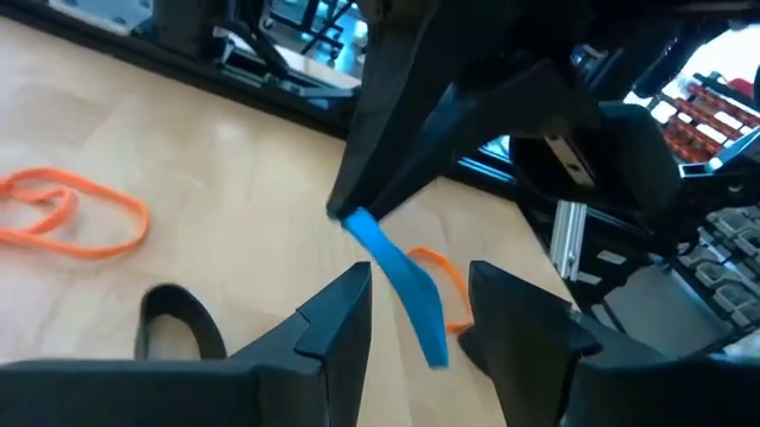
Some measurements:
> Measure the gap from the fingertips to the orange strip seen at (27, 237). Answer in cm.
16.9
